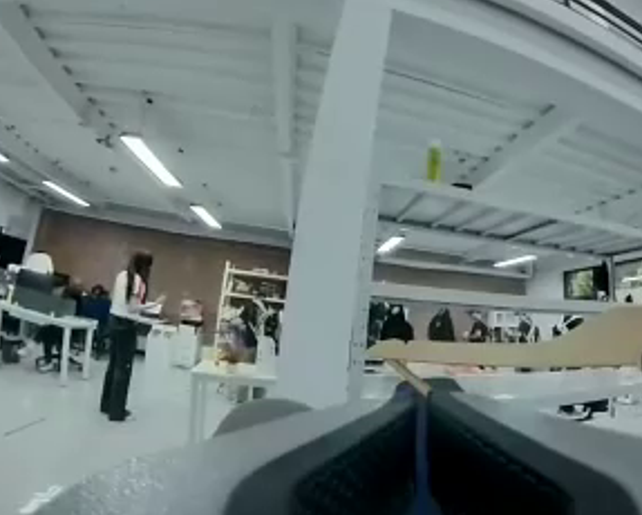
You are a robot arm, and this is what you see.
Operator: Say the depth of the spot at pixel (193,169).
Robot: Around 423.7 cm.
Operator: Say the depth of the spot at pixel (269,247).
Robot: Around 551.6 cm.
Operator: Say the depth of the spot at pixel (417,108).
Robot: Around 229.6 cm.
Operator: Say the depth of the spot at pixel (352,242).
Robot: Around 108.8 cm.
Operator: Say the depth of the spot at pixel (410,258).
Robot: Around 508.3 cm.
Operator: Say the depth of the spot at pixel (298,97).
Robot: Around 249.1 cm.
